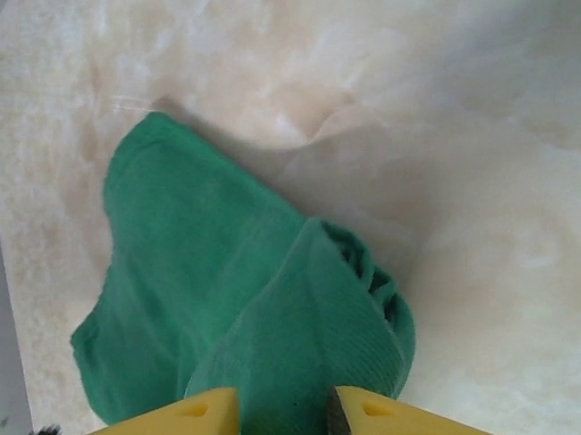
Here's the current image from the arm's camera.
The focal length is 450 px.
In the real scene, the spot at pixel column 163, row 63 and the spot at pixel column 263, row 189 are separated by 5.1 inches, point to point.
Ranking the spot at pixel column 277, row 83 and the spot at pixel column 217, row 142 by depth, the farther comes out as the spot at pixel column 217, row 142.
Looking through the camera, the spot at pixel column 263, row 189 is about 9.6 inches away.
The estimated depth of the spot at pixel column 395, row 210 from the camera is 7.7 inches.
